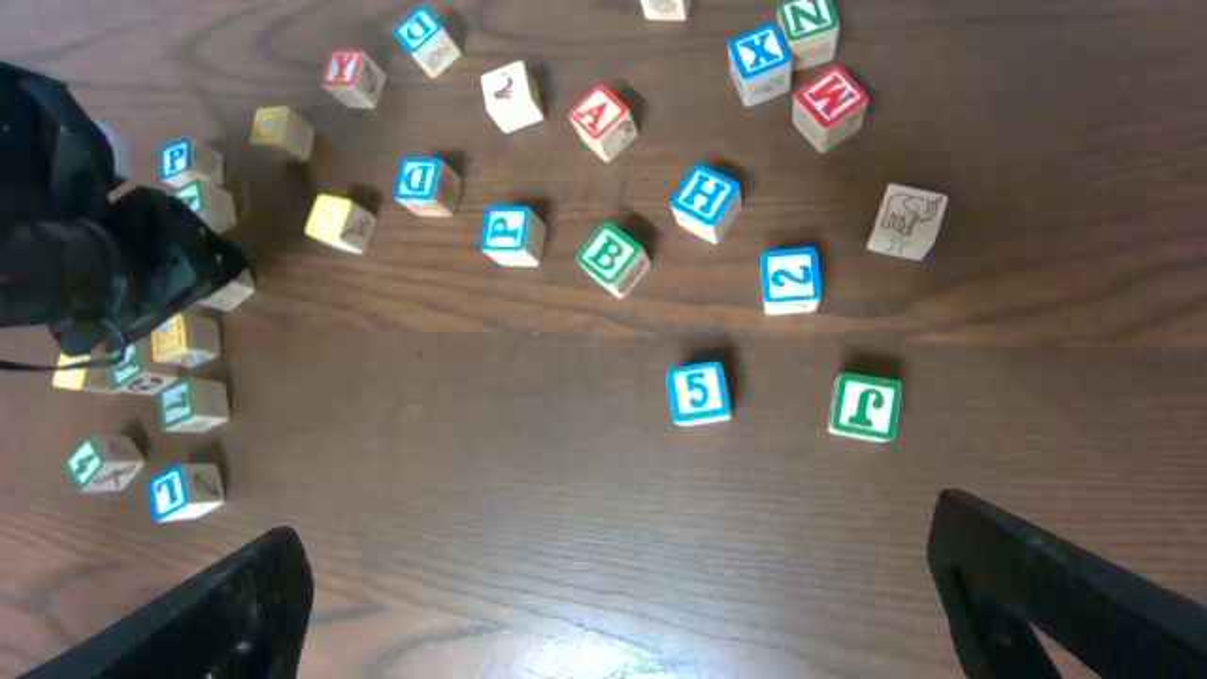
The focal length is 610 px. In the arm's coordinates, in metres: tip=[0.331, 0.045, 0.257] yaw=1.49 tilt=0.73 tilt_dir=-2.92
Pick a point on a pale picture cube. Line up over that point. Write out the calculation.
Pale picture cube: at (911, 214)
Where the gripper would land: (719, 517)
Offset right in the picture ≈ 0.109 m
Offset up in the picture ≈ 0.155 m
Picture right, in the arm's axes = (cos(yaw), sin(yaw)) = (cos(1.49), sin(1.49)) = (0.081, 0.997)
Picture up, in the arm's axes = (-sin(yaw), cos(yaw)) = (-0.997, 0.081)
Move = offset right × picture right + offset up × picture up = 0.109 × (0.081, 0.997) + 0.155 × (-0.997, 0.081) = (-0.146, 0.121) m
Goal = tip + move = (0.331, 0.045) + (-0.146, 0.121) = (0.185, 0.166) m
Distance to move = √((-0.146)² + 0.121²) = 0.190 m
Lined up already (within 0.02 m)? 0.190 ≥ 0.02, so no
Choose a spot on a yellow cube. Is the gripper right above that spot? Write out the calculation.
Yellow cube: at (342, 223)
Where the gripper would land: (719, 517)
Offset right in the picture ≈ -0.243 m
Offset up in the picture ≈ 0.191 m
Picture right, in the arm's axes = (cos(yaw), sin(yaw)) = (cos(1.49), sin(1.49)) = (0.081, 0.997)
Picture up, in the arm's axes = (-sin(yaw), cos(yaw)) = (-0.997, 0.081)
Move = offset right × picture right + offset up × picture up = -0.243 × (0.081, 0.997) + 0.191 × (-0.997, 0.081) = (-0.210, -0.227) m
Goal = tip + move = (0.331, 0.045) + (-0.210, -0.227) = (0.121, -0.182) m
Distance to move = √((-0.210)² + (-0.227)²) = 0.309 m
Lined up (within 0.02 m)? 0.309 ≥ 0.02, so no
